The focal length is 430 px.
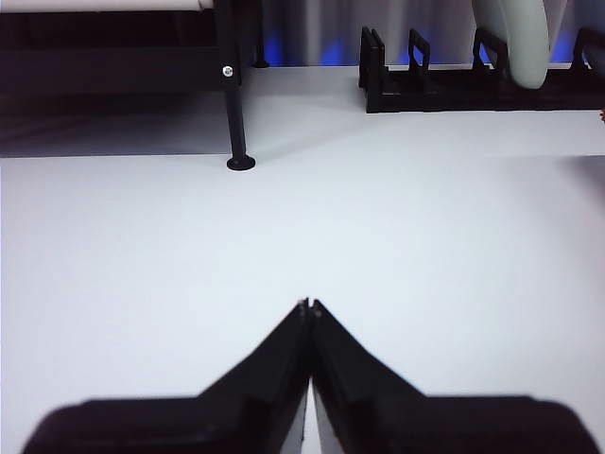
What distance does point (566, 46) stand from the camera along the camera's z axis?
0.726 m

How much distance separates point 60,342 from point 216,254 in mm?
113

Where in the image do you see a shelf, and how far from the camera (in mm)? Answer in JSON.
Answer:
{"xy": [232, 90], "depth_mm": 378}

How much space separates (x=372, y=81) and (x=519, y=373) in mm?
397

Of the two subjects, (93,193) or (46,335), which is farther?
(93,193)

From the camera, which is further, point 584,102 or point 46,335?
point 584,102

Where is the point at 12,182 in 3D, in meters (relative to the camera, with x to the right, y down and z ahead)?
(-0.287, -0.044, 0.417)

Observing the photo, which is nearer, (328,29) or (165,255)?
(165,255)

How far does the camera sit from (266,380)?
8.4 centimetres

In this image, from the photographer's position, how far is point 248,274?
30.3cm

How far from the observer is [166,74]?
1.204ft

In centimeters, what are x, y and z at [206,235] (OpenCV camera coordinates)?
(-8.2, 0.7, 34.1)

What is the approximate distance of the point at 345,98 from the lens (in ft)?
1.976

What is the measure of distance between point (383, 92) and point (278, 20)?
10.85 inches

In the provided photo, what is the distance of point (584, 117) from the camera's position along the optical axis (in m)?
0.530

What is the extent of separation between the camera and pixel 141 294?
0.289 meters

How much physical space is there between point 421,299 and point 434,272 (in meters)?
0.029

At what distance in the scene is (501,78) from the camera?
0.555 metres
